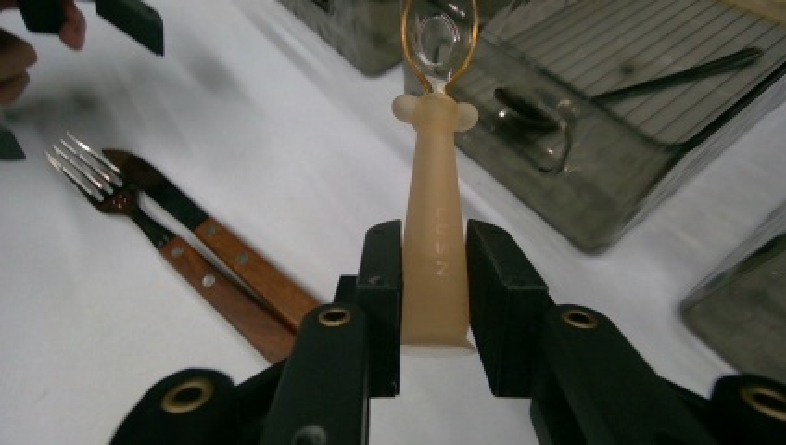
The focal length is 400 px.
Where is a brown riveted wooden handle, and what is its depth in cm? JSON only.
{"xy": [269, 334], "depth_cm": 17.3}
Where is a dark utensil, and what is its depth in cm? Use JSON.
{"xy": [746, 56], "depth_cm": 25.5}
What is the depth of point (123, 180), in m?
0.238
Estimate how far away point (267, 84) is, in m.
0.283
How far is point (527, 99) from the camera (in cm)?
16.5
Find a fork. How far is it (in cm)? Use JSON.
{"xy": [75, 160], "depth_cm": 24.8}
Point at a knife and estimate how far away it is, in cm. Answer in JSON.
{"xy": [273, 288], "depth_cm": 18.4}
